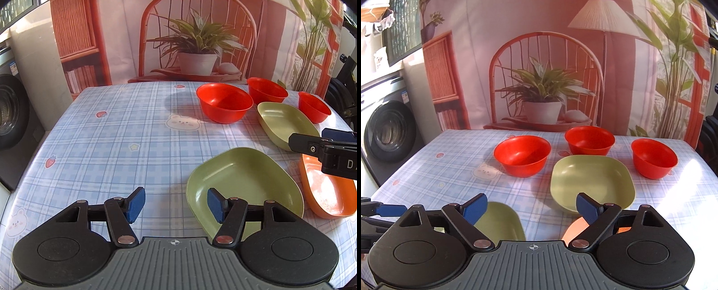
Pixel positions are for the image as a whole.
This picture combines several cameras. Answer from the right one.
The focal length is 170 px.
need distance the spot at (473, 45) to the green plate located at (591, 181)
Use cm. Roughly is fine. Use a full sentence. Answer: Taking depth into account, the spot at (473, 45) and the green plate located at (591, 181) are 62cm apart.
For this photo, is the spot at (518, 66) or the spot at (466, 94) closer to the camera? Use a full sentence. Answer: Between the spot at (518, 66) and the spot at (466, 94), the one more in the foreground is the spot at (518, 66).
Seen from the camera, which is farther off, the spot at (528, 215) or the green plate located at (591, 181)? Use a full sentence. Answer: When the spot at (528, 215) and the green plate located at (591, 181) are compared by camera distance, the farther is the green plate located at (591, 181).
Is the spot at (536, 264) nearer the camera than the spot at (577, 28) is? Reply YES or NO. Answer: YES
